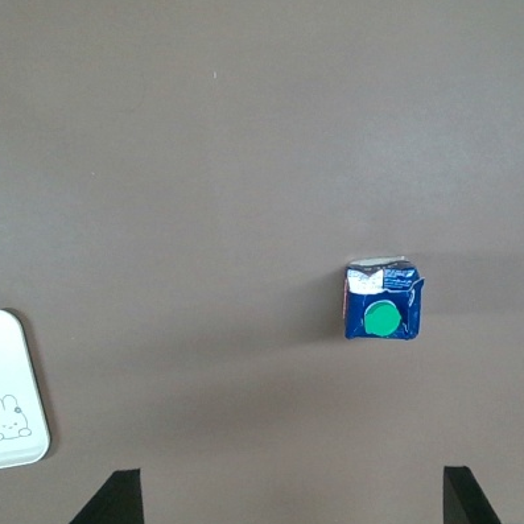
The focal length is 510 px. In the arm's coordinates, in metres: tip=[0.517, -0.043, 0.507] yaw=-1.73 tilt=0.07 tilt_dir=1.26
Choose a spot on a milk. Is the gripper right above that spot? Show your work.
Milk: pixel (383, 304)
Spot straight below the gripper: (341, 294)
Error right in the picture ≈ 0.044 m
Error up in the picture ≈ 0.014 m
Picture right, in the arm's axes = (cos(yaw), sin(yaw)) = (cos(-1.73), sin(-1.73)) = (-0.159, -0.987)
Picture up, in the arm's axes = (-sin(yaw), cos(yaw)) = (0.987, -0.159)
Move = error right × picture right + error up × picture up = 0.044 × (-0.159, -0.987) + 0.014 × (0.987, -0.159) = (0.007, -0.046) m
Goal = tip + move = (0.517, -0.043) + (0.007, -0.046) = (0.524, -0.089) m
Distance to move = √(0.007² + (-0.046)²) = 0.047 m
Lined up (within 0.02 m)? 0.047 ≥ 0.02, so no
